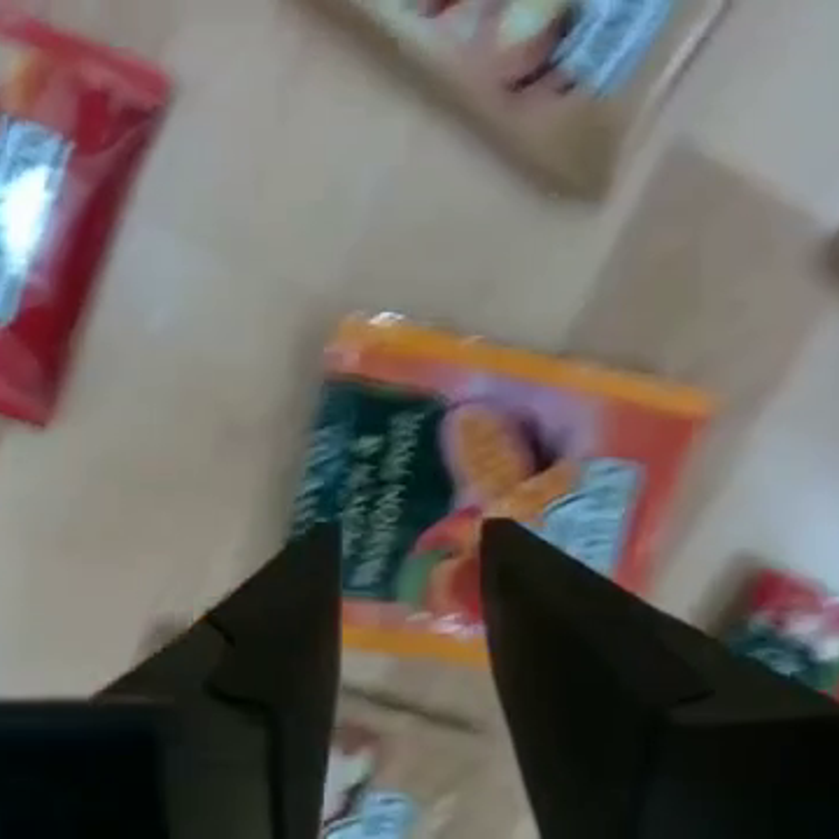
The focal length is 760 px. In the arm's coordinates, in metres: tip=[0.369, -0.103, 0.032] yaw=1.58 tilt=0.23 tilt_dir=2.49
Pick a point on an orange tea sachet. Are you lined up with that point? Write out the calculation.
Orange tea sachet: at (504, 495)
Where the gripper would land: (372, 493)
Offset right in the image ~ 0.026 m
Offset up in the image ~ -0.001 m
Image right, in the arm's axes = (cos(yaw), sin(yaw)) = (cos(1.58), sin(1.58)) = (-0.009, 1.000)
Image up, in the arm's axes = (-sin(yaw), cos(yaw)) = (-1.000, -0.009)
Move = offset right * image right + offset up * image up = 0.026 * (-0.009, 1.000) + (-0.001) * (-1.000, -0.009) = (0.001, 0.026) m
New position = tip + move = (0.369, -0.103) + (0.001, 0.026) = (0.370, -0.077) m
Distance to move = sqrt(0.001**2 + 0.026**2) = 0.026 m
Lined up (within 0.02 m)? 0.026 >= 0.02, so no
